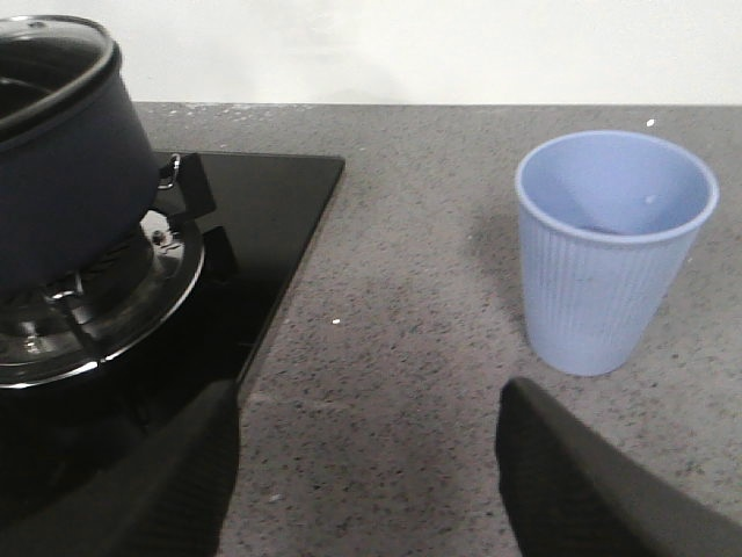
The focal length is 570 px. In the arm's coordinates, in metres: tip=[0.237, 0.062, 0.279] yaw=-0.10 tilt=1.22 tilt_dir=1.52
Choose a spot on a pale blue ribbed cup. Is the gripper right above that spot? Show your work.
Pale blue ribbed cup: pixel (617, 203)
Going straight down, the gripper lands: below the picture
Error right in the picture ≈ 0.115 m
Error up in the picture ≈ 0.167 m
Picture right, in the arm's axes = (cos(yaw), sin(yaw)) = (cos(-0.10), sin(-0.10)) = (0.995, -0.100)
Picture up, in the arm's axes = (-sin(yaw), cos(yaw)) = (0.100, 0.995)
Move = error right × picture right + error up × picture up = 0.115 × (0.995, -0.100) + 0.167 × (0.100, 0.995) = (0.131, 0.155) m
Target = tip + move = (0.237, 0.062) + (0.131, 0.155) = (0.368, 0.217) m
Length of the move = √(0.131² + 0.155²) = 0.203 m
Lined up (within 0.02 m)? 0.203 ≥ 0.02, so no
